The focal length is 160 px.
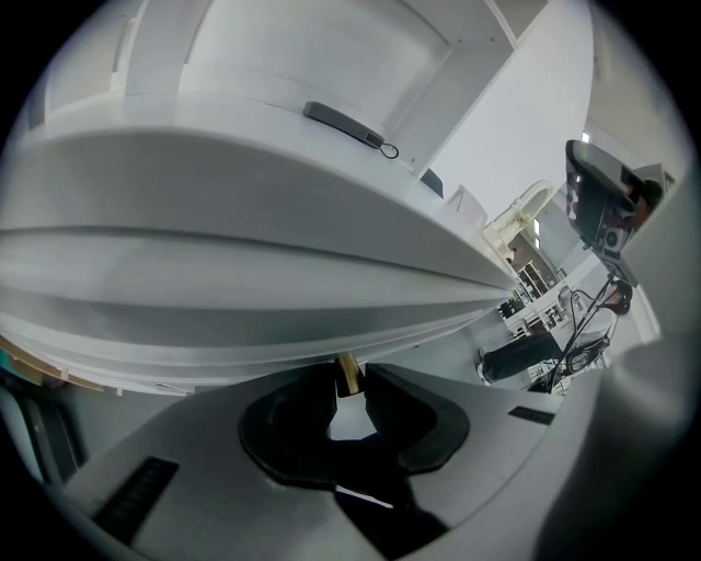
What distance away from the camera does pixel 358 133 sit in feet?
0.823

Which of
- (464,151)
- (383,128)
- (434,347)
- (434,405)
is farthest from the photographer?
(434,347)

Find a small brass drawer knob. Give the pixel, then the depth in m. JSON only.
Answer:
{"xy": [347, 370], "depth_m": 0.096}

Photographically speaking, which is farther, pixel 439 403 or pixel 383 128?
pixel 383 128

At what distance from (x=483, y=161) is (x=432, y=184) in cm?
38.9

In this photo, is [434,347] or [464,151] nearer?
[464,151]

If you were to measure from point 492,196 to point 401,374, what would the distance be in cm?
142.6

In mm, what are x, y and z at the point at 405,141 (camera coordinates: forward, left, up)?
(442, -184, 461)

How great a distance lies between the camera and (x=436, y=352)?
1116 mm

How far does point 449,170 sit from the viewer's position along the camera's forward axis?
0.668m

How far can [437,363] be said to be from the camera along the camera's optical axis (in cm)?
106.2

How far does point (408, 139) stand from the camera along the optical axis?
43.3 cm

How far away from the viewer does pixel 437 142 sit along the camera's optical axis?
345mm

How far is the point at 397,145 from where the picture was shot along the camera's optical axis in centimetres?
47.8

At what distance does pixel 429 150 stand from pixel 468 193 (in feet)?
2.163

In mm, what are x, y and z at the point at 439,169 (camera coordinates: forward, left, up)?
(655, -432, 535)

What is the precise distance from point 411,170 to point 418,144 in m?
0.099

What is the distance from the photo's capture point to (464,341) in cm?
137.9
